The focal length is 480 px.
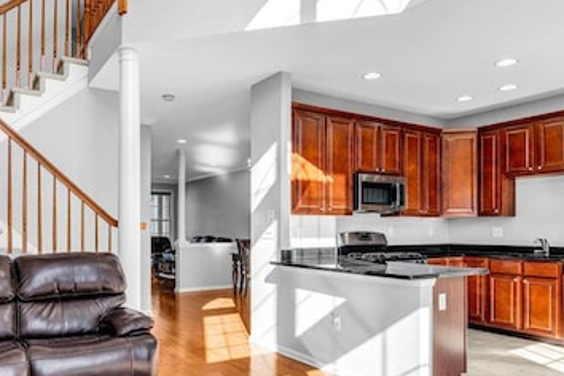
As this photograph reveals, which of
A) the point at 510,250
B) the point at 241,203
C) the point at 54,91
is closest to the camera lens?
the point at 54,91

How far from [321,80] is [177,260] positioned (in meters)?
4.97

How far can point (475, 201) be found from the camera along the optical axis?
608cm

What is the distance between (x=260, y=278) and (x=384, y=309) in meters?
1.50

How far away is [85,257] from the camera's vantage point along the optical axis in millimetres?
3378

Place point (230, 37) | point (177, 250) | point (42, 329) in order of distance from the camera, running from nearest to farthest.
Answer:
1. point (42, 329)
2. point (230, 37)
3. point (177, 250)

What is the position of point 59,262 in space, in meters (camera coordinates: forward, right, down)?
(3.26, -1.61, 0.53)

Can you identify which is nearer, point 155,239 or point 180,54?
point 180,54

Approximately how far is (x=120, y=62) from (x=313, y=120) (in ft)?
6.44

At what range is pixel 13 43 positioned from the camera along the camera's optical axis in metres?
5.65

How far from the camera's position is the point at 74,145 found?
499 centimetres

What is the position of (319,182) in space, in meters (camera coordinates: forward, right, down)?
(4.90, 0.36, -0.04)

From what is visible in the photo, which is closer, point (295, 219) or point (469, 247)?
point (295, 219)

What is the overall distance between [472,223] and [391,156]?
1670 millimetres

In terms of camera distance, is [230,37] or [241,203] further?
[241,203]

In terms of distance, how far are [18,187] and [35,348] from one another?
246 centimetres

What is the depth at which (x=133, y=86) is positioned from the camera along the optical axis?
387 centimetres

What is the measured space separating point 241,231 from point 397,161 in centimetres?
680

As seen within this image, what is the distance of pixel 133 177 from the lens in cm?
388

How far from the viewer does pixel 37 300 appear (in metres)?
3.09

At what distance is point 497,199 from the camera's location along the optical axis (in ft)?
19.5

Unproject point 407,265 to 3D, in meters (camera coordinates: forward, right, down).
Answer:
(3.87, 0.98, 0.63)

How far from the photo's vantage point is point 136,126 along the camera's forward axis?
3.96 metres
